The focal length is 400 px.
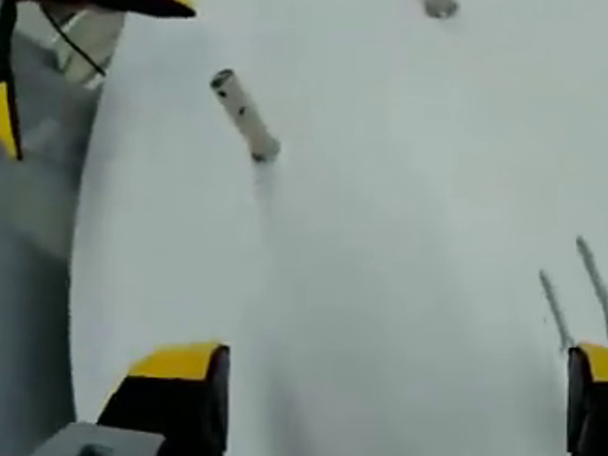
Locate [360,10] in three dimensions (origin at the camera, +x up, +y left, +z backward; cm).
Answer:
(16.9, -3.9, -27.4)

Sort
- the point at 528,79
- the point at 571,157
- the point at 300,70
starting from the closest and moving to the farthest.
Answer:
the point at 571,157 → the point at 528,79 → the point at 300,70

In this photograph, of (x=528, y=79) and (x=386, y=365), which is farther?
(x=528, y=79)

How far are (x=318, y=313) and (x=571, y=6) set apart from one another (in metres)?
0.282

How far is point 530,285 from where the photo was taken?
155 millimetres

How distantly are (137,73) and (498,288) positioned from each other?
342 mm

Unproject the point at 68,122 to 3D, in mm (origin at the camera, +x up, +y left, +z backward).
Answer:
(87, 224, -313)

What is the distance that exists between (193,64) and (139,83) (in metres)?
0.060

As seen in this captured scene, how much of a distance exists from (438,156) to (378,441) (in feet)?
0.475

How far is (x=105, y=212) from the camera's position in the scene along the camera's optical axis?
0.854 feet

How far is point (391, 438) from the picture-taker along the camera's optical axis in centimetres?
14.9

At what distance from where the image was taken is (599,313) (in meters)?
0.138

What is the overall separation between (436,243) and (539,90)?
4.61 inches

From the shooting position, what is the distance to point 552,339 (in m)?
0.142

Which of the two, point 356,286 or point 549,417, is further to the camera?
point 356,286

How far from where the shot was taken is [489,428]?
0.448 feet

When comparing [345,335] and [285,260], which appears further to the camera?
[285,260]

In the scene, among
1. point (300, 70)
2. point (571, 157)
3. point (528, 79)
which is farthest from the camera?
point (300, 70)

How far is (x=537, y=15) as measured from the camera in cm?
22.0

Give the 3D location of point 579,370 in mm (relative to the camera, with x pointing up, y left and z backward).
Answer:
(-35, -59, -69)

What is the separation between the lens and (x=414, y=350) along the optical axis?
162 millimetres

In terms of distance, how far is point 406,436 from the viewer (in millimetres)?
147

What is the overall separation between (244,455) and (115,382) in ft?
0.295
